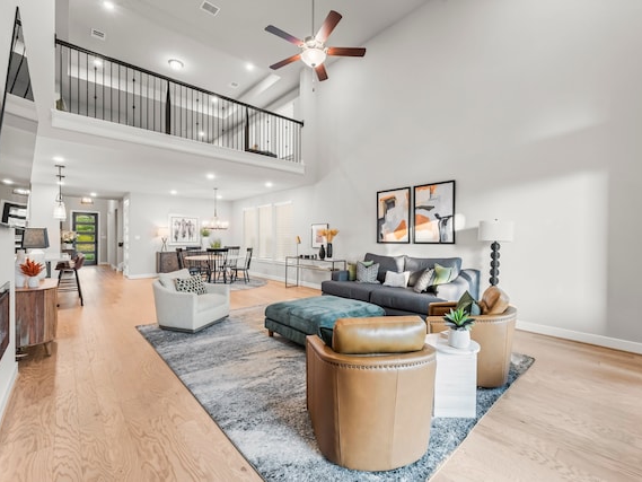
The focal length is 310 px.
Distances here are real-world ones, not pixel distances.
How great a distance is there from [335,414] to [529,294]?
147 inches

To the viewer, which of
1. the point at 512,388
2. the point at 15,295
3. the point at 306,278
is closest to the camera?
the point at 512,388

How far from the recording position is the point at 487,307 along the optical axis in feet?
8.55

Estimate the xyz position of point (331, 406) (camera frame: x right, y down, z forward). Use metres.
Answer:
(0.05, 0.86, 1.60)

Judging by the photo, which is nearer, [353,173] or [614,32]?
[614,32]

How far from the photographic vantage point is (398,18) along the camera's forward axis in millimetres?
5675

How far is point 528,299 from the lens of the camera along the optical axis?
414 cm

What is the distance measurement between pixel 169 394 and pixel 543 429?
8.80 feet

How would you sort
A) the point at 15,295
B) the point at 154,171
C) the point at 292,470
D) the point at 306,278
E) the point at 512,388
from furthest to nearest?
the point at 306,278 > the point at 154,171 > the point at 15,295 > the point at 512,388 > the point at 292,470

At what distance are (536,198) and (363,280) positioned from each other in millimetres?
2766

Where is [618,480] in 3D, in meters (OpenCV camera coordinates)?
(1.56, 1.25, 1.62)

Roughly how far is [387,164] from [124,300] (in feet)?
18.4

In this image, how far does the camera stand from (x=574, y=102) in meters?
3.75

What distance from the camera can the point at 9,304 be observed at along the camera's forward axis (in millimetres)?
2507

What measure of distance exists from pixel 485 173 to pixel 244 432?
14.7ft

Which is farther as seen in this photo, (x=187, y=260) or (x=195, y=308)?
(x=187, y=260)

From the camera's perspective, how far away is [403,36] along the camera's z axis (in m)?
5.66

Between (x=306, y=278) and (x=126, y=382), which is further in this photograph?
(x=306, y=278)

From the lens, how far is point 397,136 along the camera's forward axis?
5.74 meters

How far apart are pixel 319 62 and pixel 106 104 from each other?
844 centimetres

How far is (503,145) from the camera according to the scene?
14.3 feet

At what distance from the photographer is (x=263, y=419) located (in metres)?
2.10

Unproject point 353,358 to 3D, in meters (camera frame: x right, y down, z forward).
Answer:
(0.16, 0.58, 1.54)
